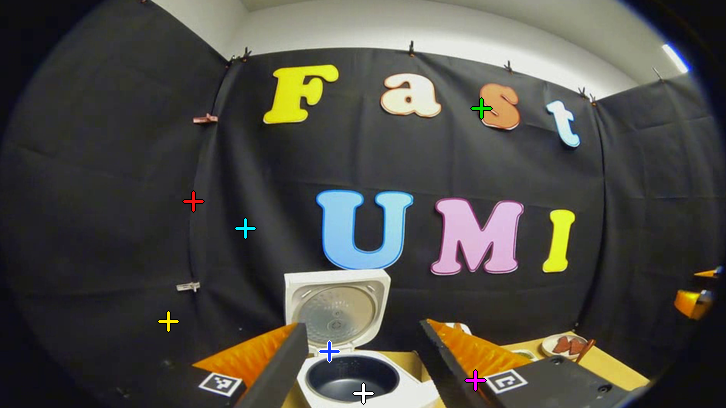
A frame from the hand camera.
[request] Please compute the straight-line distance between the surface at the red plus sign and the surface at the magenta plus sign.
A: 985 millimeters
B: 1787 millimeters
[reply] A
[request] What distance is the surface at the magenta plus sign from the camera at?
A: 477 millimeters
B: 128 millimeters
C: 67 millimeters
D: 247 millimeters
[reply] C
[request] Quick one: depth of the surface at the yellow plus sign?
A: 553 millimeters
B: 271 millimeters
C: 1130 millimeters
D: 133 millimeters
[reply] A
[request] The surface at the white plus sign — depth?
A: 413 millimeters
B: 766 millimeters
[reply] A
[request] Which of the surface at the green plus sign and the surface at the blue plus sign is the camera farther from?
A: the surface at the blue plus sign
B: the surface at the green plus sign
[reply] B
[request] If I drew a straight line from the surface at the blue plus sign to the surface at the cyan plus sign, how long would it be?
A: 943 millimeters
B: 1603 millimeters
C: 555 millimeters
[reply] C
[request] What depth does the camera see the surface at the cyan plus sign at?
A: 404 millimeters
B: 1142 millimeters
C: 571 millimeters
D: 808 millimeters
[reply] D
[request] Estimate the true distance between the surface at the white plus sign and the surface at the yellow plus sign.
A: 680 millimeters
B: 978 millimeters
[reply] A
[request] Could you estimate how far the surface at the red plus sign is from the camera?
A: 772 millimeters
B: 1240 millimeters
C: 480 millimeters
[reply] A
